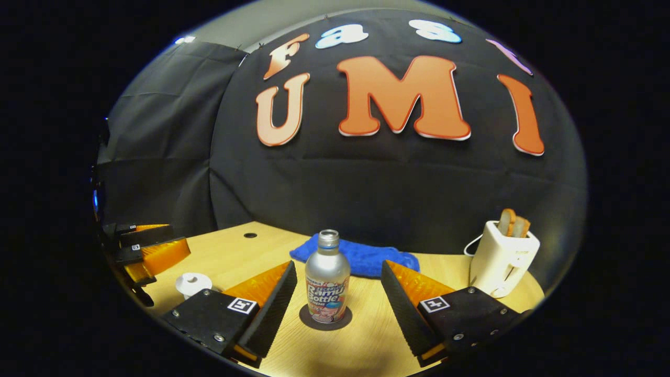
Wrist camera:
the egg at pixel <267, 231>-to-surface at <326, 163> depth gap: Not found
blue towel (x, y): <361, 259>
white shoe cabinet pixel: Not in frame
